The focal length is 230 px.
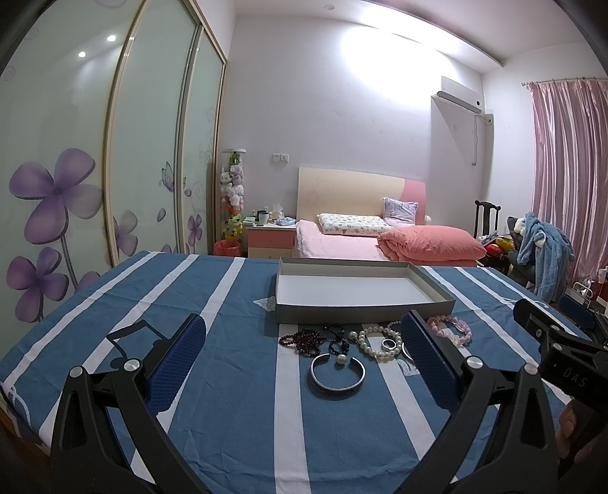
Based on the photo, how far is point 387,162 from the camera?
2.42m

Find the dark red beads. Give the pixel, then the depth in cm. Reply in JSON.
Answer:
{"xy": [302, 338], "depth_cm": 31.0}

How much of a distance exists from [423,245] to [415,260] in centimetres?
11.0

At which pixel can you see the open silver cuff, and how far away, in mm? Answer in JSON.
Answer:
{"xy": [337, 374], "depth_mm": 253}

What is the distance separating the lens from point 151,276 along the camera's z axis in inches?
17.73

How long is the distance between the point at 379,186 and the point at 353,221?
59.2 centimetres

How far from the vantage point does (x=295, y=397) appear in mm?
217

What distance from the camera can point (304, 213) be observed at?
2434 millimetres

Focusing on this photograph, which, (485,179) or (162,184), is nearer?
(162,184)

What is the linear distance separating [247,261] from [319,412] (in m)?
0.45

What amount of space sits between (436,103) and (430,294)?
2.98 m

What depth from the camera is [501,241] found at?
181.6 centimetres

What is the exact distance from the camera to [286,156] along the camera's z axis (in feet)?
7.67

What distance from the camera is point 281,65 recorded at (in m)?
2.02

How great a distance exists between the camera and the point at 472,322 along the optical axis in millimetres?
348

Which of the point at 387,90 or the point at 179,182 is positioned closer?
the point at 179,182

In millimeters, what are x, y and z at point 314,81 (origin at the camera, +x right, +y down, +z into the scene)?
(126, -1814, 2104)

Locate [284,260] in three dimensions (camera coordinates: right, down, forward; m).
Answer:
(-0.043, 0.030, 0.537)
